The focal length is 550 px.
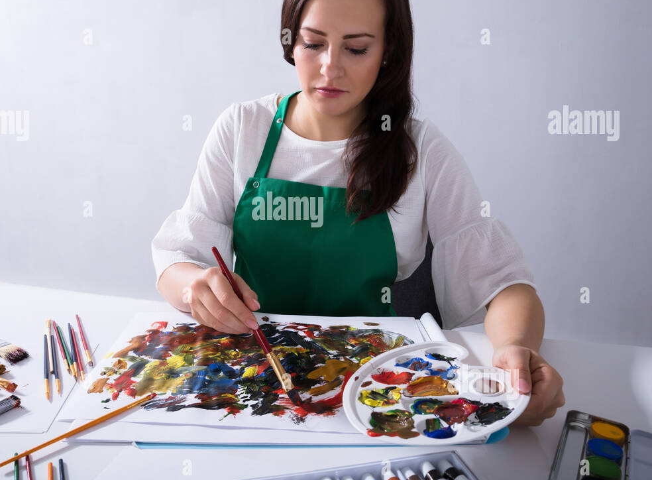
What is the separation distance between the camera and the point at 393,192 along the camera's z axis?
3.52ft

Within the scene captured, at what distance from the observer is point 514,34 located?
2044mm

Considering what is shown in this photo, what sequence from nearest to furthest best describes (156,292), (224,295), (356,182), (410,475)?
(410,475) → (224,295) → (356,182) → (156,292)

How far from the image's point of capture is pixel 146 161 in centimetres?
244

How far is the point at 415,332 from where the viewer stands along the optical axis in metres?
0.83

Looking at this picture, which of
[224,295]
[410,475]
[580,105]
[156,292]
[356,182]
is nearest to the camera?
[410,475]

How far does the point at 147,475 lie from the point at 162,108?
209cm

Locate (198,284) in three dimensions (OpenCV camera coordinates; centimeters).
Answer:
(-19, 7, 82)

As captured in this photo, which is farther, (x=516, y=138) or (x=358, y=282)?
(x=516, y=138)

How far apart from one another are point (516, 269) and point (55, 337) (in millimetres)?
749

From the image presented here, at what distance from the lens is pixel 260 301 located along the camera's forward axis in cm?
113

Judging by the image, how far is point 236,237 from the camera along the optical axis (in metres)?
1.12

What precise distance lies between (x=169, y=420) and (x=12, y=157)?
8.01ft

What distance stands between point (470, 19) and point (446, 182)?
1.22m

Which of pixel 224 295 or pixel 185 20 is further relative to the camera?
pixel 185 20

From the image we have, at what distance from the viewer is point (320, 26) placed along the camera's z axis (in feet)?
3.27

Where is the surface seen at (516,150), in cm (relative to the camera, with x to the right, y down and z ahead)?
(72, -34, 215)

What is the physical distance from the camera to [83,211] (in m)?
2.55

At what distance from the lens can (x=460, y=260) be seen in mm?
1029

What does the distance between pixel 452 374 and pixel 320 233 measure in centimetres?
44

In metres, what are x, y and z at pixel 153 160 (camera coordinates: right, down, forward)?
(-0.78, -0.36, 2.43)

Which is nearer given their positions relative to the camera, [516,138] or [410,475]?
[410,475]

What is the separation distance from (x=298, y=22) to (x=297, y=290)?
0.51m
